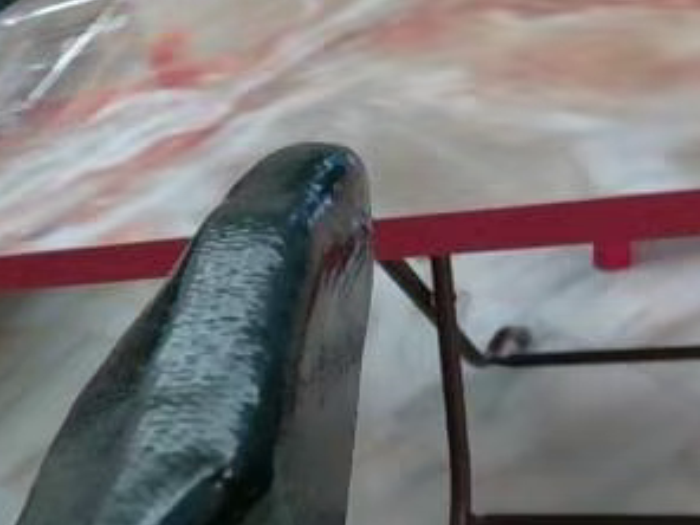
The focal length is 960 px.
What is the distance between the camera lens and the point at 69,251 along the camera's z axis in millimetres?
392

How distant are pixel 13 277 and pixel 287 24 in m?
0.21

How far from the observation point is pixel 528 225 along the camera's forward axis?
313 mm

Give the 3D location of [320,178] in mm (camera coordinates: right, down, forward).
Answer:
(-3, -7, 82)

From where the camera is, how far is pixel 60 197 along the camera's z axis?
0.44m

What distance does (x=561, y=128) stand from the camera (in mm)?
346

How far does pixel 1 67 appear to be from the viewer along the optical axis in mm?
646

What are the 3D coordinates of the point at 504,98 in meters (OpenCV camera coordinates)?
(0.061, -0.066, 0.381)

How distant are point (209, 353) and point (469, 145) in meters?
0.30

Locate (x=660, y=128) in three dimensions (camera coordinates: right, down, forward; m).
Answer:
(0.107, -0.047, 0.323)

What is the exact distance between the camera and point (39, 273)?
40.4 cm

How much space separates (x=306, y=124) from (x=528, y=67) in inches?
3.86

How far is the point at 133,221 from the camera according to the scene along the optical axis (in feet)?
1.29

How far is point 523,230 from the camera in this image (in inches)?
12.40

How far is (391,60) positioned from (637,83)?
13.4 cm

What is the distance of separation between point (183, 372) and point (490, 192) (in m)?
0.27

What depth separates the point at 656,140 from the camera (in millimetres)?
317

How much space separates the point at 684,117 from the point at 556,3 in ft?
0.47
